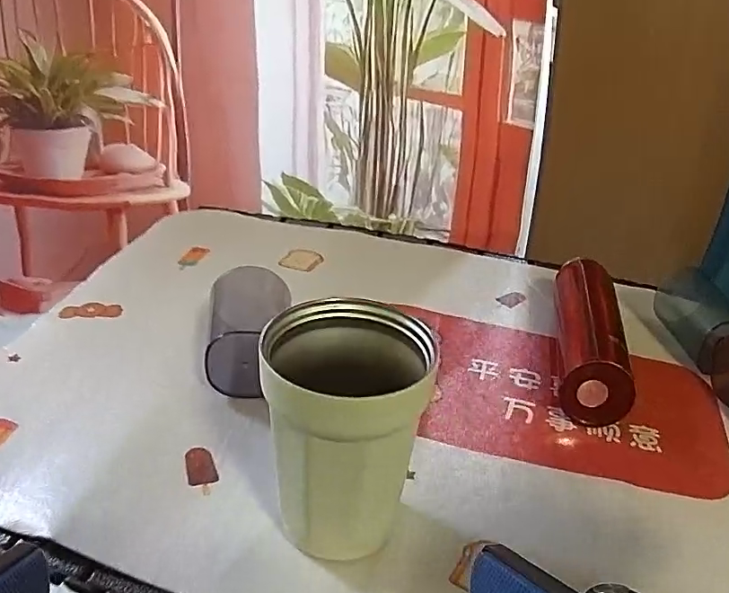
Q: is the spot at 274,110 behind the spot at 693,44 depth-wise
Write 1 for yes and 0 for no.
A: 1
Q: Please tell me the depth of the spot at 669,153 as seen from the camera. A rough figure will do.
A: 74 centimetres
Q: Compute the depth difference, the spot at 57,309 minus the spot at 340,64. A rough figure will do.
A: -28 centimetres
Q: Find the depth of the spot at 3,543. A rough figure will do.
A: 36 centimetres
